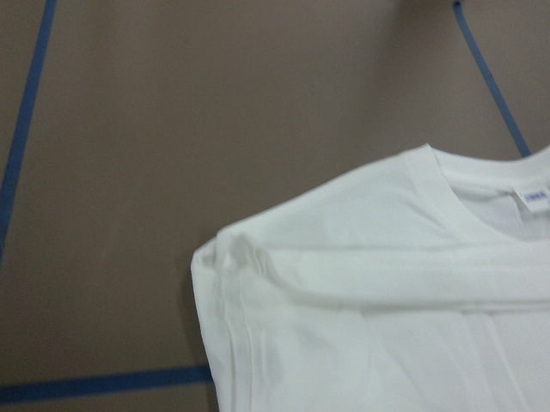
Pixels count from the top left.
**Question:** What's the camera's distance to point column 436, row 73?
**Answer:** 36.9 cm.

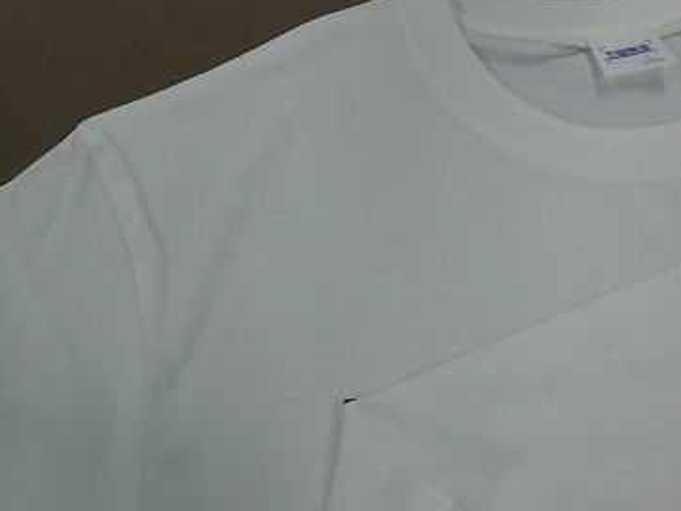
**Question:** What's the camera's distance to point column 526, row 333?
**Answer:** 34.5 cm.

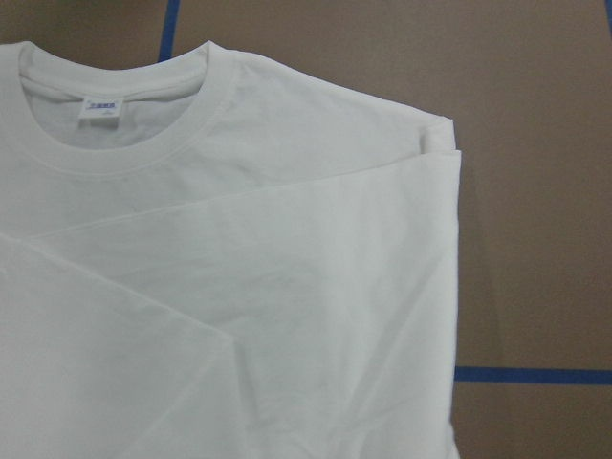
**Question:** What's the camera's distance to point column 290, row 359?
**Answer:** 29.4 cm.

